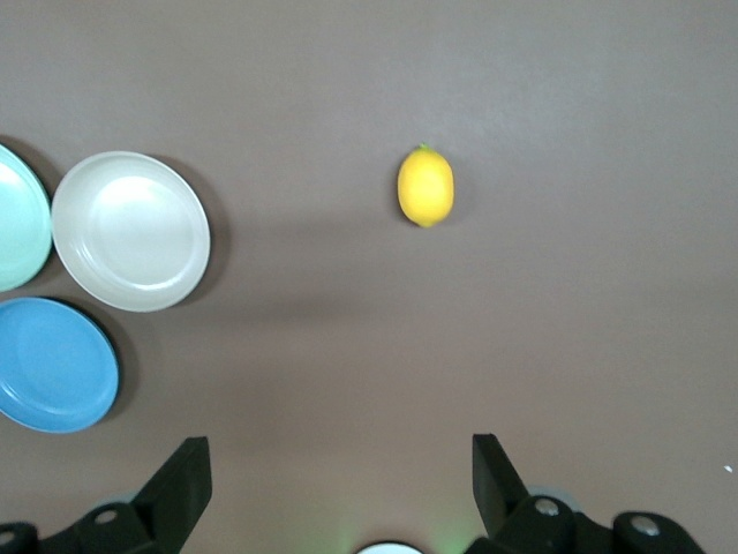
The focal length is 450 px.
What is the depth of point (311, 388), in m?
0.62
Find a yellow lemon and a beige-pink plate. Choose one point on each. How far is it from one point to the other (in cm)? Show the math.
Yellow lemon: at (424, 187), depth ≈ 49.4 cm
Beige-pink plate: at (130, 231), depth ≈ 56.5 cm
Gap in the image plane ≈ 36.8 cm
Depth gap = 56.5 − 49.4 = 7.1 cm
Distance = √(gap in the image plane² + depth gap²) = √(36.8² + 7.1²) = 37.5 cm
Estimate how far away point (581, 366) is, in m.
0.59
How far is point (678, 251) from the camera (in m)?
0.55
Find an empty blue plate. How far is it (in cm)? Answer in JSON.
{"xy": [51, 364], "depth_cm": 61.2}
